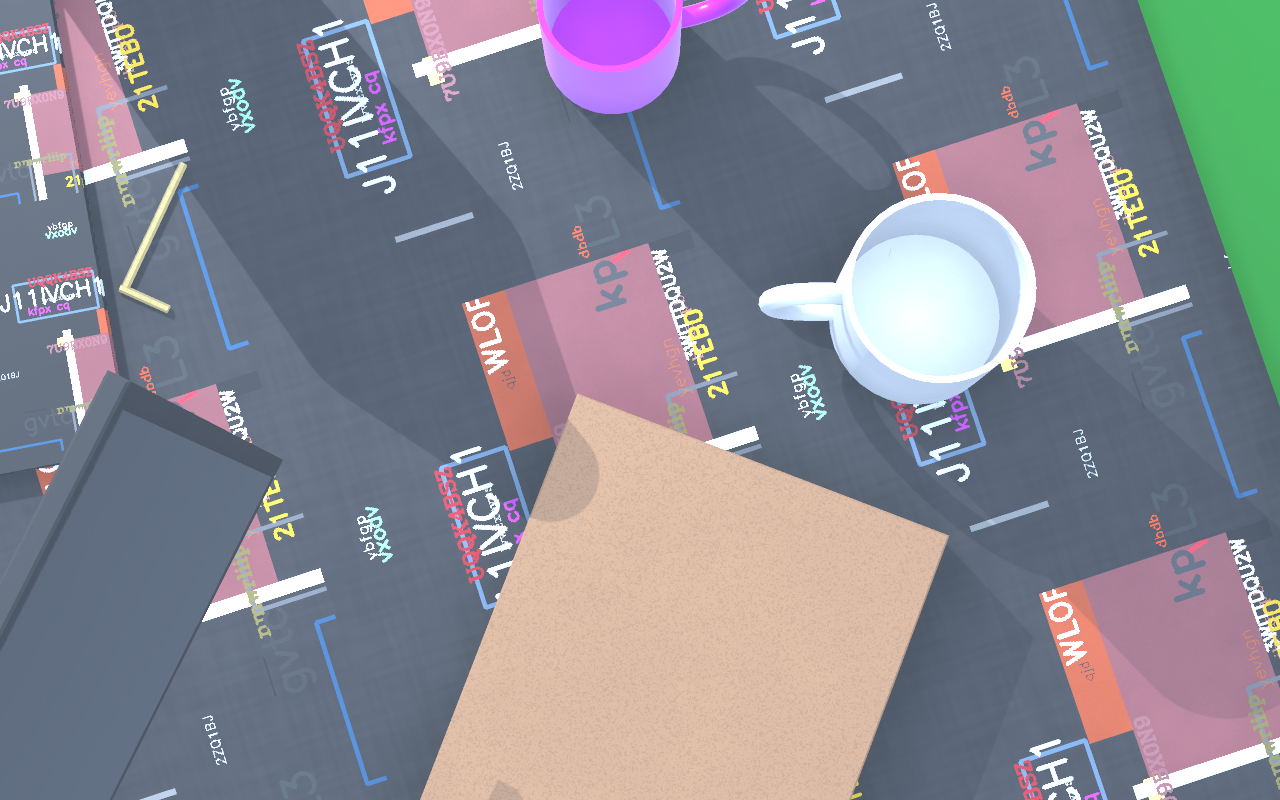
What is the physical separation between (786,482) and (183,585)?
1.064 ft

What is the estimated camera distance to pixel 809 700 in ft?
4.326

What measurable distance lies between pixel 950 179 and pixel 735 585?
23.0 cm

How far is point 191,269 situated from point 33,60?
129 mm

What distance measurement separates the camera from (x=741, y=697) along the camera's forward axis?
1.319 metres

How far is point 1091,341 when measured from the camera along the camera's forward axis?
4.496ft

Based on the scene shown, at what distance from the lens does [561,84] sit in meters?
1.359

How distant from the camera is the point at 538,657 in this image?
4.333 feet

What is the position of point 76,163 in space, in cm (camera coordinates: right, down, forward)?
(-27.6, -11.6, 136.9)

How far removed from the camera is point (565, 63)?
1294 mm

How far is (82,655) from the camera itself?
99.4 centimetres

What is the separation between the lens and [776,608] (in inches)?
52.06

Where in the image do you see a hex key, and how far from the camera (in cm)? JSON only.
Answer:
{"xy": [147, 242], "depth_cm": 137.2}

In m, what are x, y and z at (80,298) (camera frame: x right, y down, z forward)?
(-0.273, -0.049, 1.363)

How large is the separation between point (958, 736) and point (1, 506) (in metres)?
0.479
